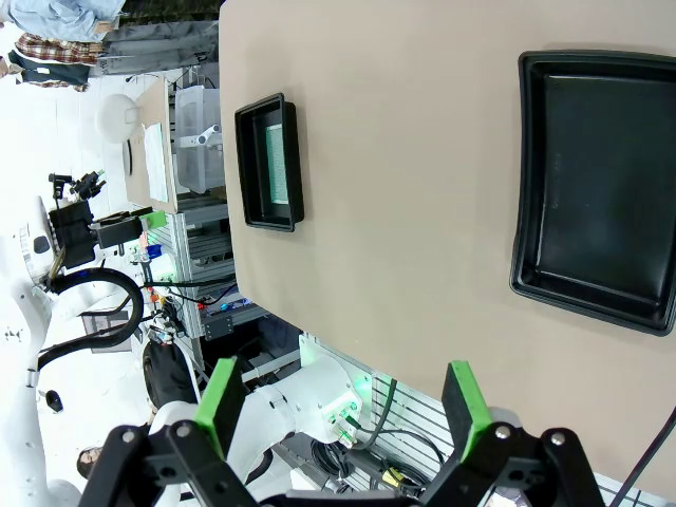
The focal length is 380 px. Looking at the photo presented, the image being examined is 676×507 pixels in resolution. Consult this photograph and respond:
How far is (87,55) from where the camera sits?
1627 millimetres

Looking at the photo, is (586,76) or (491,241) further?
(491,241)

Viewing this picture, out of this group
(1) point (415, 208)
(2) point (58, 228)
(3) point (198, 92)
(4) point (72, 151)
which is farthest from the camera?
(4) point (72, 151)

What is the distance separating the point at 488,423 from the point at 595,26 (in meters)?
0.290

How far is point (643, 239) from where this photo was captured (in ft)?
0.706

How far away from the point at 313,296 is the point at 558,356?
35.7cm

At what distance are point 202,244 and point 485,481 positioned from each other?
228.9 cm

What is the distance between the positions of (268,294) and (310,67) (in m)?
0.390

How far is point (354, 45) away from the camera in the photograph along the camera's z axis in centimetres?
38.5

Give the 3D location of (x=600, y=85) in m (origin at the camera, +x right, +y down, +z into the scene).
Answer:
(0.196, -0.133, 0.211)

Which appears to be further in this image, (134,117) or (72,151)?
(72,151)

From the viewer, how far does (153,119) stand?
147.2 centimetres

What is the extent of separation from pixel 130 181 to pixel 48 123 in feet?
3.594

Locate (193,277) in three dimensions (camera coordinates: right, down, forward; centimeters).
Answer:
(-65.7, 6.6, 164.4)

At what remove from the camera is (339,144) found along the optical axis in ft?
1.450

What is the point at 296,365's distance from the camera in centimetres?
225.8

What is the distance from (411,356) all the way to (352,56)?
0.357 m

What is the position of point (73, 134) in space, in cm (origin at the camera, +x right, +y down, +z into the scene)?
(-207.7, -100.8, 233.8)

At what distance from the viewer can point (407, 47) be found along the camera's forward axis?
33.4 cm

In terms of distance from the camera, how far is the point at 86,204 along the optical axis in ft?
1.448

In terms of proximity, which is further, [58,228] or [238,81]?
[238,81]

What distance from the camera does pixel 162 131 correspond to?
1.401 meters

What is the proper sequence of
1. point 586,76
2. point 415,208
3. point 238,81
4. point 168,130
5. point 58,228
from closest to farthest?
1. point 586,76
2. point 415,208
3. point 58,228
4. point 238,81
5. point 168,130
